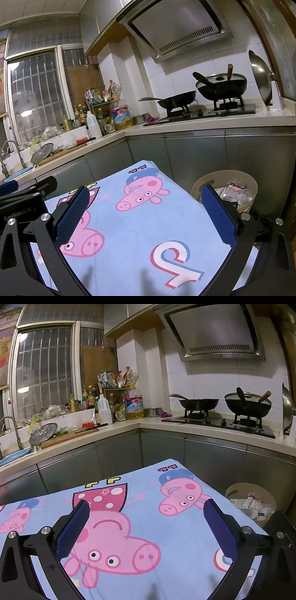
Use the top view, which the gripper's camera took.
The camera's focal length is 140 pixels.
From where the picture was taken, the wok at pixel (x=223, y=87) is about 58.3 centimetres away.
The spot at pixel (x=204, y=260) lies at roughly 16.8 centimetres from the camera.
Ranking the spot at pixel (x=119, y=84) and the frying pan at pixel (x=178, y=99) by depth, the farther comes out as the spot at pixel (x=119, y=84).
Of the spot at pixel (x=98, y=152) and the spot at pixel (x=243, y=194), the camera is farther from the spot at pixel (x=98, y=152).
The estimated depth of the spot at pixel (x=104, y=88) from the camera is 142.5 centimetres.
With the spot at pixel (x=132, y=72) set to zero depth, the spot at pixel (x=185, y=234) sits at -112.5 centimetres.
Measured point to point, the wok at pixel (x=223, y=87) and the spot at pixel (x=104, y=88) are 126.2 centimetres apart.
